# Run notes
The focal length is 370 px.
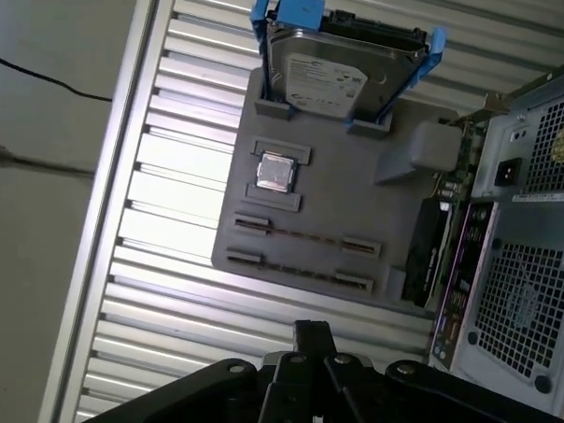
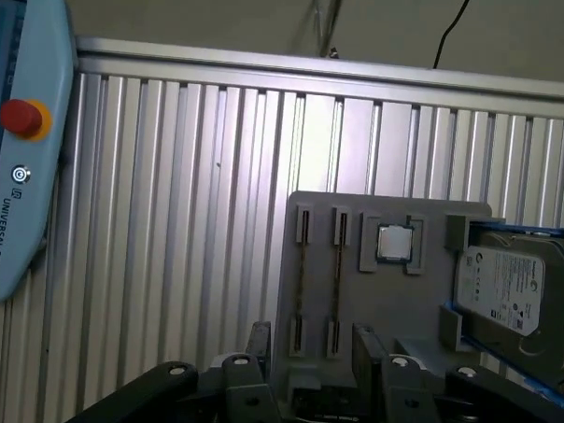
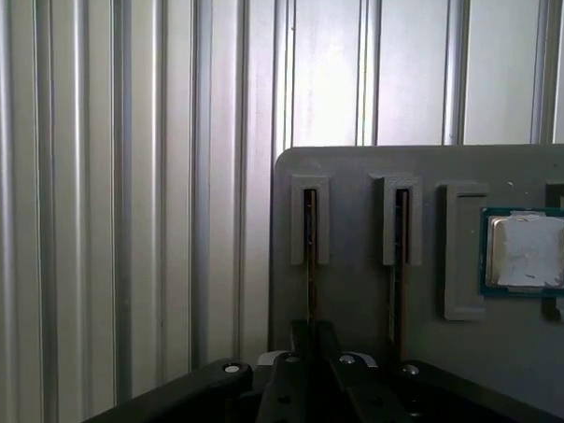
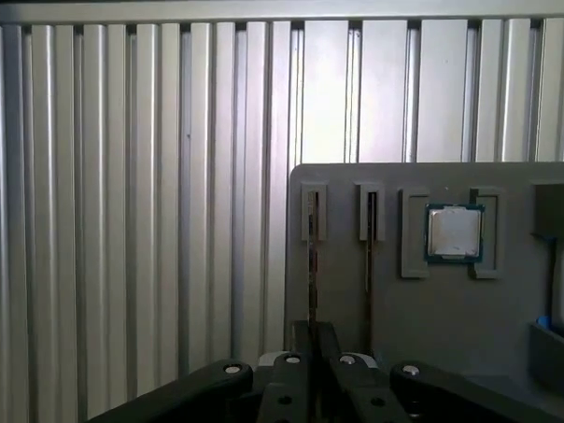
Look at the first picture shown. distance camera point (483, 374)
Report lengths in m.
0.278 m
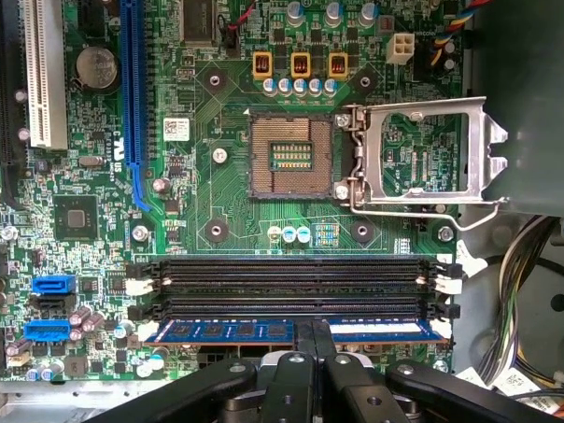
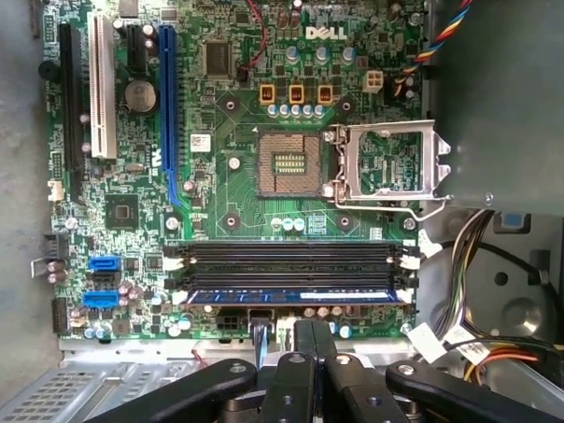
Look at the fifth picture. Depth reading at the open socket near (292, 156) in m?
0.187 m
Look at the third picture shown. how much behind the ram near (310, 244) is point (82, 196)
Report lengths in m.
0.028 m
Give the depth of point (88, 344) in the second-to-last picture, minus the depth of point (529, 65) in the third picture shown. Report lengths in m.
0.031 m
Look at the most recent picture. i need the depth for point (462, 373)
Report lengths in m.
0.254 m
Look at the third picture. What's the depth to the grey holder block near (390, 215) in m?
0.146 m
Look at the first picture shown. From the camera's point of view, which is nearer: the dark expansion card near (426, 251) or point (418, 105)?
The dark expansion card near (426, 251)
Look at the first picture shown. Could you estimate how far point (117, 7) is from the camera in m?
1.198 m
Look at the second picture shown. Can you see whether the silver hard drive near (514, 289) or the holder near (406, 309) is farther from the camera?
The holder
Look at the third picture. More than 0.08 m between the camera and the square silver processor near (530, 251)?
Yes
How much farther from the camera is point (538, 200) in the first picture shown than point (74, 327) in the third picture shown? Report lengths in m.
0.082 m
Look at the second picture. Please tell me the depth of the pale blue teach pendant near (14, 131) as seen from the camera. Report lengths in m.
0.315 m
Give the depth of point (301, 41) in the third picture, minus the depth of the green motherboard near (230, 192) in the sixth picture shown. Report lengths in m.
-0.073 m
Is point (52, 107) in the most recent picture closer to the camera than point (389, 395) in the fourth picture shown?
No
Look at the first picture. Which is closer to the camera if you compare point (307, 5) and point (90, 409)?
Point (307, 5)
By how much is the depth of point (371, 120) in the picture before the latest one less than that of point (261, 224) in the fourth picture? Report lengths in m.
0.079 m
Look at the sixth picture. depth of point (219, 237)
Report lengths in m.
0.246 m
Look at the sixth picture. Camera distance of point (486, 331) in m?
0.263 m
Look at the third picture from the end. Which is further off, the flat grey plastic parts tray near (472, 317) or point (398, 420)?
The flat grey plastic parts tray near (472, 317)
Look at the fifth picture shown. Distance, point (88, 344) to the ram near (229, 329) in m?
0.081 m
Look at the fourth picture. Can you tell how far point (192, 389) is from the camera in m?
0.096 m
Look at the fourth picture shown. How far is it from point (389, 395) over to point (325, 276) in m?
0.158 m
